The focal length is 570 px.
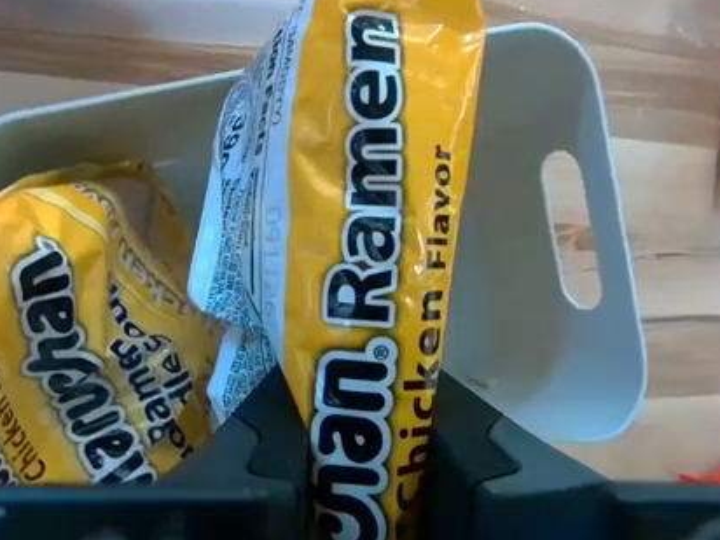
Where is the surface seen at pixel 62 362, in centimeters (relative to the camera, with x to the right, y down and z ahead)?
(-6.7, 2.1, 12.0)

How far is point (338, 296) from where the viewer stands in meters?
0.071

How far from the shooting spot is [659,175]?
0.306 meters

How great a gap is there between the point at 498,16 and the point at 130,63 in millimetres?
167

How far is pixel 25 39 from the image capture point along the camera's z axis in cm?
19.9

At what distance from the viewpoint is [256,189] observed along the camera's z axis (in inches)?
3.32

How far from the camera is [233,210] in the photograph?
0.310 ft

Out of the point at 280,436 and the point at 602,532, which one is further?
the point at 280,436

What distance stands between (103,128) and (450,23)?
0.103 m

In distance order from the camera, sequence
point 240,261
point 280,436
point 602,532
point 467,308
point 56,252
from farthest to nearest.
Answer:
1. point 467,308
2. point 56,252
3. point 240,261
4. point 280,436
5. point 602,532

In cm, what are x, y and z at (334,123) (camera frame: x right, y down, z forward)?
(-0.3, -1.8, 7.1)

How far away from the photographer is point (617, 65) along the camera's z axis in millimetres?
293

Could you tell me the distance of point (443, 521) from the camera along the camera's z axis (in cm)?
7.2

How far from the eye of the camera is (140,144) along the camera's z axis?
155mm

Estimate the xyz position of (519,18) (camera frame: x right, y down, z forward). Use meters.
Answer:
(0.074, -0.118, 0.273)

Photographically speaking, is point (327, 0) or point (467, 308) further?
point (467, 308)

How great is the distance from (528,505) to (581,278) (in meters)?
0.257

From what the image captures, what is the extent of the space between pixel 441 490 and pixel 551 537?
2.4cm

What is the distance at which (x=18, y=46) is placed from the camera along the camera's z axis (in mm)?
198

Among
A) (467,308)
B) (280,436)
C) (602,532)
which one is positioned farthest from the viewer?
(467,308)

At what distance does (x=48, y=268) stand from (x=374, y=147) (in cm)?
8.3

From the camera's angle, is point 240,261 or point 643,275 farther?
point 643,275

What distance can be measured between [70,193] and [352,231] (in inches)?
3.43
